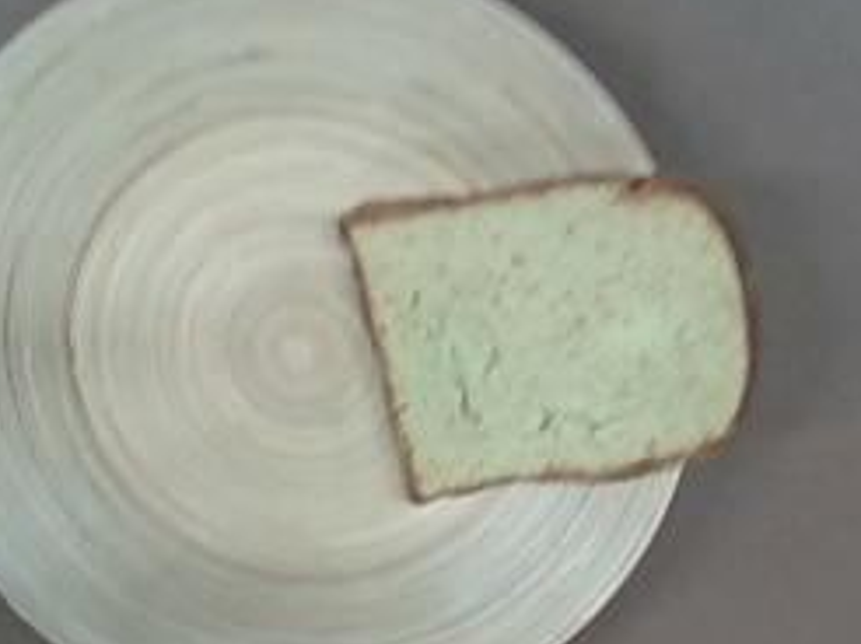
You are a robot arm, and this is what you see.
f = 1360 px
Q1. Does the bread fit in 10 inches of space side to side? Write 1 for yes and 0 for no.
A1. 1

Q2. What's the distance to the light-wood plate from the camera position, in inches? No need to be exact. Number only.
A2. 21

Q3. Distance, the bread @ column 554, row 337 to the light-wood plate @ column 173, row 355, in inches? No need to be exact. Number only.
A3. 6

